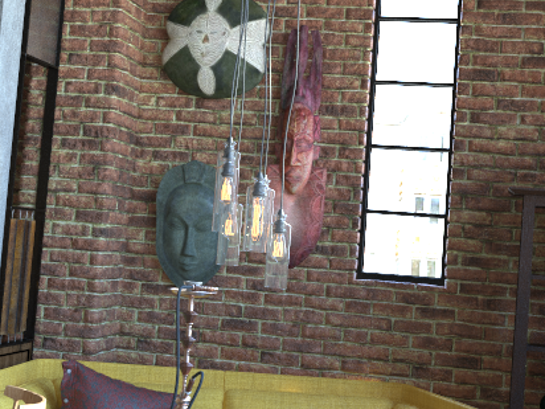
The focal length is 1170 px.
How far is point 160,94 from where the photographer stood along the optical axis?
568cm

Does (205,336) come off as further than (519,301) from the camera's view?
Yes

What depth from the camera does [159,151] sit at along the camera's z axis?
18.6 feet

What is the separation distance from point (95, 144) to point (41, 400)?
2.92 m

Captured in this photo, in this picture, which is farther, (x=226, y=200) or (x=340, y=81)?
(x=340, y=81)

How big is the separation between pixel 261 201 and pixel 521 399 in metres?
1.73

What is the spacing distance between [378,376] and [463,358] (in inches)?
15.6

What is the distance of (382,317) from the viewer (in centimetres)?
544

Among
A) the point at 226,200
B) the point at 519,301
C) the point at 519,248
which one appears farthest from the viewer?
the point at 519,248

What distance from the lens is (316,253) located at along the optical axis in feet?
18.0

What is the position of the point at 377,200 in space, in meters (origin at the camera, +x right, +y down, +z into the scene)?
(0.50, -0.02, 5.59)

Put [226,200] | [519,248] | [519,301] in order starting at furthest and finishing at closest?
[519,248] → [519,301] → [226,200]

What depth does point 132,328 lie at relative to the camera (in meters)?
5.65

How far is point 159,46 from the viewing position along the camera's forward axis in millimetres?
5693

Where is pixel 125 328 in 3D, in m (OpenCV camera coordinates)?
(-0.71, 0.60, 5.65)

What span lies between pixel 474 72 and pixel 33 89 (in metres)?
2.05

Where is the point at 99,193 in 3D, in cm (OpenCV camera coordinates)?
(-79, -5, 533)

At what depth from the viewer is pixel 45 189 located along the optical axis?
17.6 ft

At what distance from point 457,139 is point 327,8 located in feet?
2.88

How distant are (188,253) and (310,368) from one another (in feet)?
2.56

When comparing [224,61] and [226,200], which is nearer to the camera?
[226,200]

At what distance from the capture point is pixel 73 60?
17.6 ft

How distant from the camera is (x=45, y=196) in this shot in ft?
17.6
